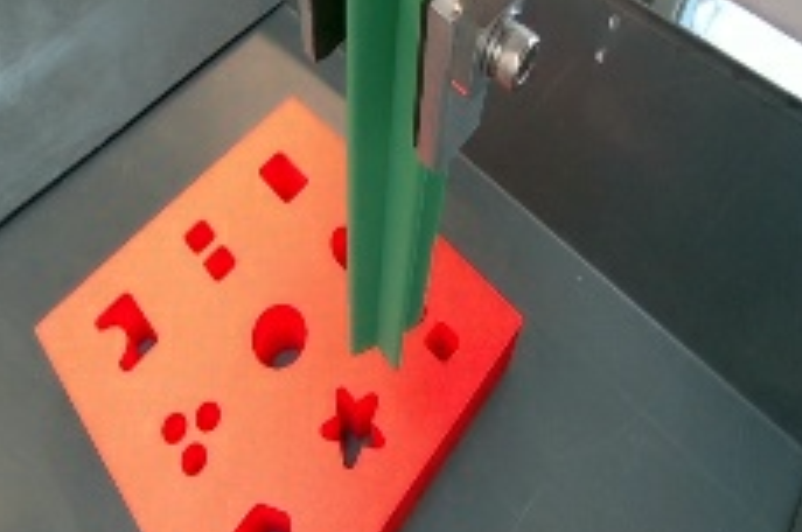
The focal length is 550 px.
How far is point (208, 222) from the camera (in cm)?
39.6
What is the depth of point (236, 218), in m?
0.40
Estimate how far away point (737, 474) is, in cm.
35.3
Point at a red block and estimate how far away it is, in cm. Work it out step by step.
Pixel: (211, 369)
Edge pixels: (128, 245), (400, 517)
Apparent span = √((400 − 128)² + (517 − 245)²) = 385 px
Real span ≈ 23.0 cm
Distance = focal length × real span ÷ apparent span = 550 × 23.0 ÷ 385 = 32.9 cm
